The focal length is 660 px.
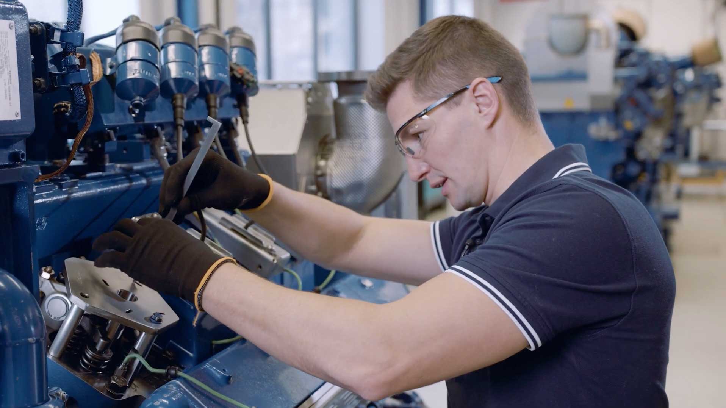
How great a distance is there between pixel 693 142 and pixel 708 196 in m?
0.76

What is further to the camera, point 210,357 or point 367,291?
point 367,291

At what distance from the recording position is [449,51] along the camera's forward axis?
111 centimetres

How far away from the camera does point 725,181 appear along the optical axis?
8.81 meters

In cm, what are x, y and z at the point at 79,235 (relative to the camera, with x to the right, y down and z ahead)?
(-48, 5, 111)

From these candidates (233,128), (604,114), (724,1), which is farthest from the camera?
(724,1)

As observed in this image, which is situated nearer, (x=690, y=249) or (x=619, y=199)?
(x=619, y=199)

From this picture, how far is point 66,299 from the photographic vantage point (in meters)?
0.99

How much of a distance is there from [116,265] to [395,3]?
6.16 meters

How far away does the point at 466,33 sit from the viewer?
112 centimetres

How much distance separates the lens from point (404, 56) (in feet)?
3.78

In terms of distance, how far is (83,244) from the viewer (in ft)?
3.71

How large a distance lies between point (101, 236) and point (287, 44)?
15.2 ft

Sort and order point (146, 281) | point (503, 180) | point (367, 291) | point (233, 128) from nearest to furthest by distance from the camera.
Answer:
point (146, 281) < point (503, 180) < point (233, 128) < point (367, 291)

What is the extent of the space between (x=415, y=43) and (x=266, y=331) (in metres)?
0.56

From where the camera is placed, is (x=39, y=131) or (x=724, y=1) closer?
(x=39, y=131)

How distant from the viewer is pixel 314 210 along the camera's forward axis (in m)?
1.46

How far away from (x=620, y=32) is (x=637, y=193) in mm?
1649

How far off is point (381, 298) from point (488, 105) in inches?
33.3

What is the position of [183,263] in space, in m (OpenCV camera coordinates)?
(-0.25, 0.08, 0.94)

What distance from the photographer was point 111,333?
104 centimetres

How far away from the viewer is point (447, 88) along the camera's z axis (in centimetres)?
110

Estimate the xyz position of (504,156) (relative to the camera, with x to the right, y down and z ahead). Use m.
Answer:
(0.24, -0.08, 1.14)
